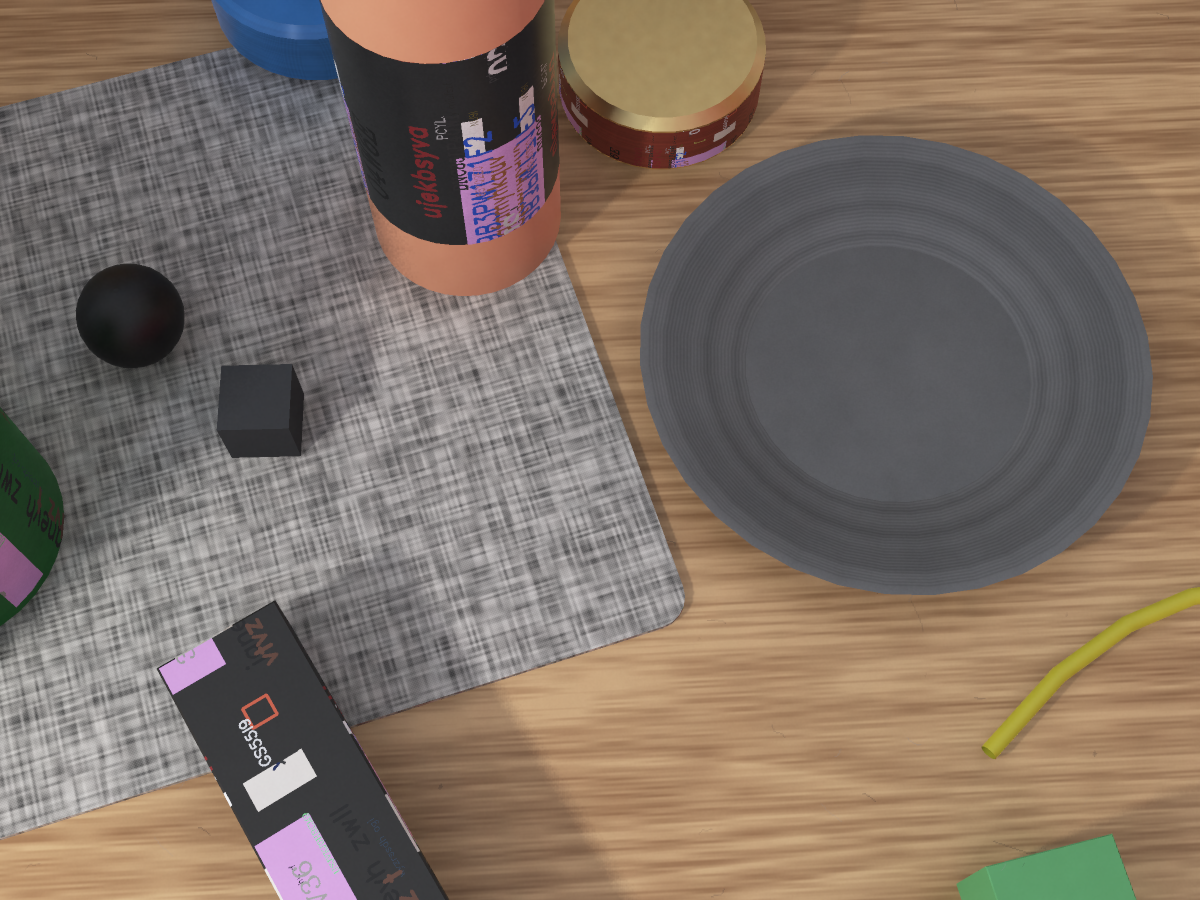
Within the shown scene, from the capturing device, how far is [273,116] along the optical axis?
0.651 m

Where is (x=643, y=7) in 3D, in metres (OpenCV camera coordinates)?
(0.018, -0.181, 0.634)

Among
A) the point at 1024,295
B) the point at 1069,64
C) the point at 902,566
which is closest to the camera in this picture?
the point at 902,566

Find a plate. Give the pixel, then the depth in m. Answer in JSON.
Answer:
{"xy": [896, 365], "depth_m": 0.606}

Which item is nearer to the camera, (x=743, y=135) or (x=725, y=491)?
(x=725, y=491)

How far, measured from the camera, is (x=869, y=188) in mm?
627

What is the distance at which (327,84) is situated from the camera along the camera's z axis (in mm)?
657

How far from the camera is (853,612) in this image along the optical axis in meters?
0.571

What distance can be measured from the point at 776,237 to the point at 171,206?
0.809 ft

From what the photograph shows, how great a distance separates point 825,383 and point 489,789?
0.201 metres

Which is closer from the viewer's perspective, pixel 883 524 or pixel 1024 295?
pixel 883 524

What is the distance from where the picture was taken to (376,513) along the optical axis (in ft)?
1.910

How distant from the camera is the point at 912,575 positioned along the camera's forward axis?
0.558m

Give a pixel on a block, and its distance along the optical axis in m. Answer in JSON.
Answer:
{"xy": [260, 410], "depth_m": 0.570}

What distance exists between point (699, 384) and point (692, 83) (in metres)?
0.124

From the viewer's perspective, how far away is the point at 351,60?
49.6cm

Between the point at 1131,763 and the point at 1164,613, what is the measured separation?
57mm

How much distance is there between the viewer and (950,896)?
1.746 feet

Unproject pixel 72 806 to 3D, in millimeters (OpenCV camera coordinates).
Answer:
(-184, 124, 539)
